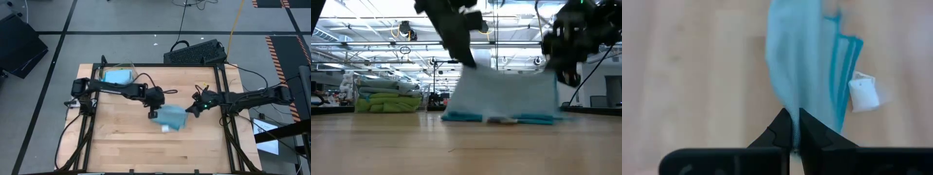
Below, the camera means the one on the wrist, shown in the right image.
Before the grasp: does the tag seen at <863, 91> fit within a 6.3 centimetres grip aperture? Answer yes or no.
Yes.
